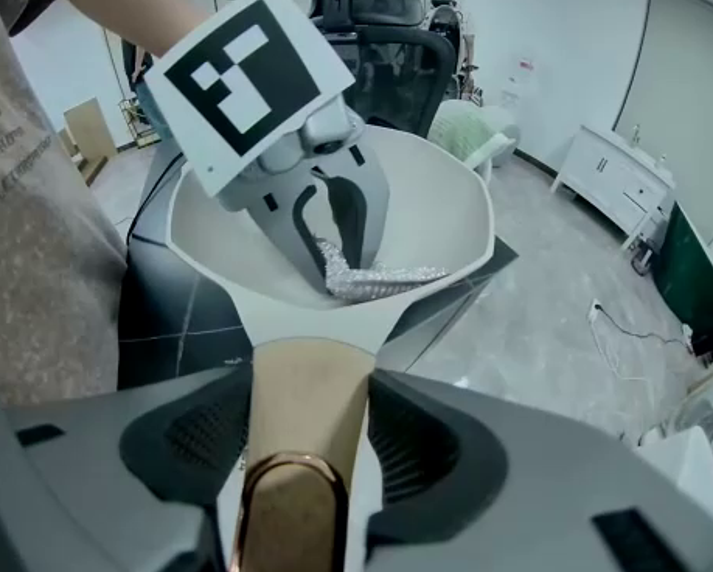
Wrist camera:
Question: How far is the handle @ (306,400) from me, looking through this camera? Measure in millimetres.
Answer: 87 millimetres.

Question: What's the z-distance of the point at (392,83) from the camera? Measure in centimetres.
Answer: 47.4 centimetres.

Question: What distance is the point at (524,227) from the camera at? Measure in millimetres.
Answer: 1626 millimetres.

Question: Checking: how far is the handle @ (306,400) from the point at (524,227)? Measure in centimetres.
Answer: 208.4 centimetres.

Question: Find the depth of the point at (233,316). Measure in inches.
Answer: 8.1 inches.

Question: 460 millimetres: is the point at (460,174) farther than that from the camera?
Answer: No.

